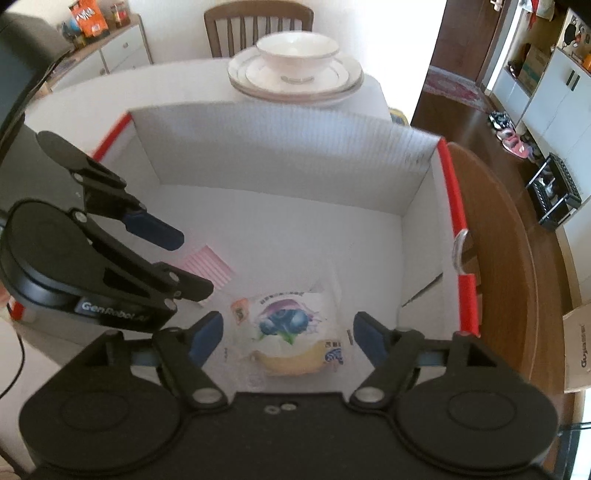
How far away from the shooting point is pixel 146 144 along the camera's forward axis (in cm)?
23.4

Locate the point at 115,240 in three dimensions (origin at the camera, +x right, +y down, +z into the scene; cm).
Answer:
(-8.3, -0.6, 11.1)

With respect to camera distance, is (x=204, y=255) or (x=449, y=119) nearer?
(x=204, y=255)

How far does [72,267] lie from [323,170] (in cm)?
20.9

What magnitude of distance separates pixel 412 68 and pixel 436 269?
1.154 meters

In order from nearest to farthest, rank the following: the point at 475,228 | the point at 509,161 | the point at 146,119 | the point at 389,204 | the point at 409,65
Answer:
the point at 146,119
the point at 389,204
the point at 475,228
the point at 409,65
the point at 509,161

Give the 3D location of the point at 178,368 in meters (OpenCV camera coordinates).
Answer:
(-0.030, 0.031, 0.066)

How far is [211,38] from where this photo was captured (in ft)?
2.793

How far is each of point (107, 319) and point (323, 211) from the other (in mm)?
218

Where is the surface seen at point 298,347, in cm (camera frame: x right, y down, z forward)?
(0.6, 6.0, 16.8)

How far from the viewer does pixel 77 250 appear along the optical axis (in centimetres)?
8.4

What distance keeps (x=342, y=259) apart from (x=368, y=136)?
11.0 centimetres

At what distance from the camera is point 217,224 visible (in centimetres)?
26.3

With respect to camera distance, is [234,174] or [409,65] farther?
[409,65]

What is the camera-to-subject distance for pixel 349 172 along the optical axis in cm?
23.1

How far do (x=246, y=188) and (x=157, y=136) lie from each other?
0.107 metres

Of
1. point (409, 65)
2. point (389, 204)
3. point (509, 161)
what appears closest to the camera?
point (389, 204)

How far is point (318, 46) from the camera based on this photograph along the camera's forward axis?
0.307 metres

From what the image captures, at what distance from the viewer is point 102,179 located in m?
0.148

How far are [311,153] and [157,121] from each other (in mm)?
143

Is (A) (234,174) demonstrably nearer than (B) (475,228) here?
Yes

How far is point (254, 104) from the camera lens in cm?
18.9

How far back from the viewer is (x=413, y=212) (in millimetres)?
233
